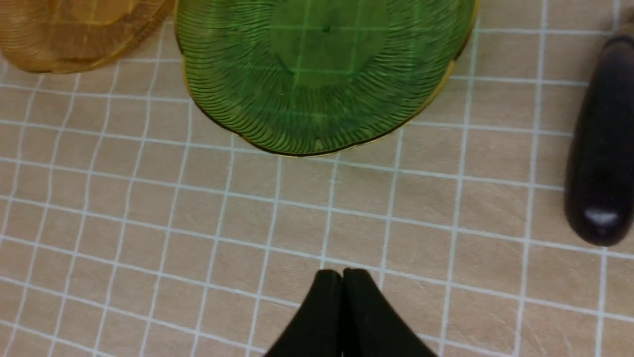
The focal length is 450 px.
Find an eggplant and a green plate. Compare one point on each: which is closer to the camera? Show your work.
Eggplant: at (602, 149), depth ≈ 27.5 cm
Green plate: at (317, 84), depth ≈ 38.0 cm
Compare the depths: 27.5 < 38.0
Closer: eggplant
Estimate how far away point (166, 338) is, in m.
0.376
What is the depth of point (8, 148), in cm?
46.4
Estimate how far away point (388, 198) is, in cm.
34.5
